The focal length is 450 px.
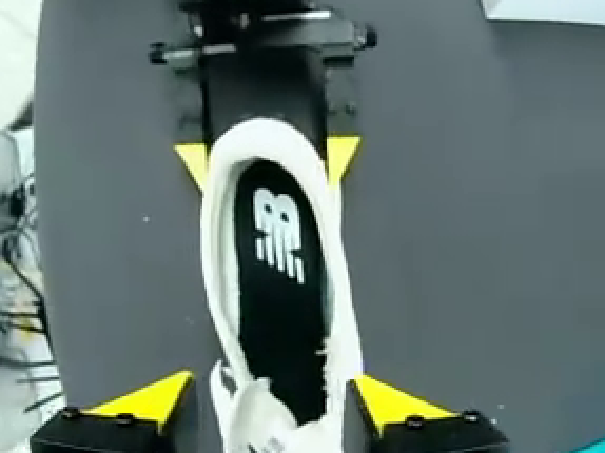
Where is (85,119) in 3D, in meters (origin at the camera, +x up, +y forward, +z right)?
(0.087, 0.324, -0.175)

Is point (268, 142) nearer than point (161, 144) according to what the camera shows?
Yes

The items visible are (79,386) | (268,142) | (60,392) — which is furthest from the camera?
(60,392)

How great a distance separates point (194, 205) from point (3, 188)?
0.860 meters

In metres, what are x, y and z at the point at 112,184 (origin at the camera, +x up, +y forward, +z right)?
(0.033, 0.323, -0.146)

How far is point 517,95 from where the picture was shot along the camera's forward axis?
1.068 ft

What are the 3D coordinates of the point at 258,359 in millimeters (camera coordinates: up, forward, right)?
(-87, 282, -28)

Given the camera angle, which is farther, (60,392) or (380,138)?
(60,392)

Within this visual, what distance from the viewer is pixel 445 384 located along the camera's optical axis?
32.1cm

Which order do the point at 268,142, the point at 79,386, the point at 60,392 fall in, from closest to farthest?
the point at 268,142 < the point at 79,386 < the point at 60,392

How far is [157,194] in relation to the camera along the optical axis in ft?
1.060

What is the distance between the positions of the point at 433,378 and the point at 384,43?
10.32 inches

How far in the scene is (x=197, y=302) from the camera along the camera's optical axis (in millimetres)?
321

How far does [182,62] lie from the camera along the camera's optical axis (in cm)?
26.9

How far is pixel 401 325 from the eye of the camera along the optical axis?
1.055ft

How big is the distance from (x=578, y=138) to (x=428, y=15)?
16.4 centimetres

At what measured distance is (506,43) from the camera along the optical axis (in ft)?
1.072

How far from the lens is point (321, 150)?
32.2cm

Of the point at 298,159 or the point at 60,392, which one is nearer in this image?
the point at 298,159

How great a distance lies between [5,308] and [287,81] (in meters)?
0.978

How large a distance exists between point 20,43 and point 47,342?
898 millimetres

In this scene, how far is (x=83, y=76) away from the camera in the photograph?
0.325 meters

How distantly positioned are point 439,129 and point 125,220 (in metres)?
0.249
